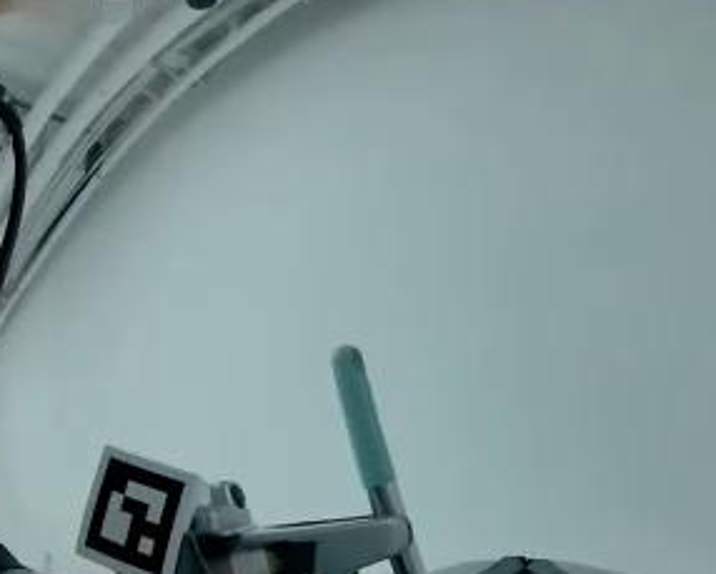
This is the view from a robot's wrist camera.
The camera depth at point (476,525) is 713 millimeters.
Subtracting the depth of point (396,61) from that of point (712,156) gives -503 millimeters.
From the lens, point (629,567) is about 508 millimeters away.
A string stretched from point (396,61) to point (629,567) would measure 1449 millimeters.
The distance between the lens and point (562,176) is 765 millimeters.
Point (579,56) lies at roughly 806 millimeters from the camera.
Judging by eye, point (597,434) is 614 millimeters from the camera.
